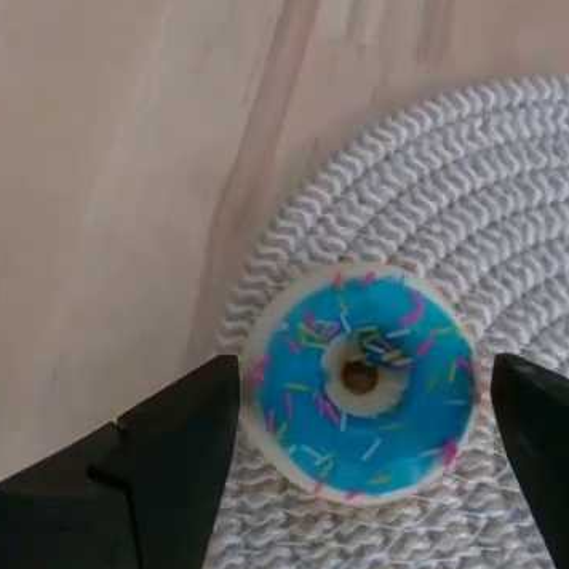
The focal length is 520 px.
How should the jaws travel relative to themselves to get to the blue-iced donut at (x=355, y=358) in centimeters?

0.4 centimetres to the left / 0.7 centimetres up / 0.6 centimetres back.

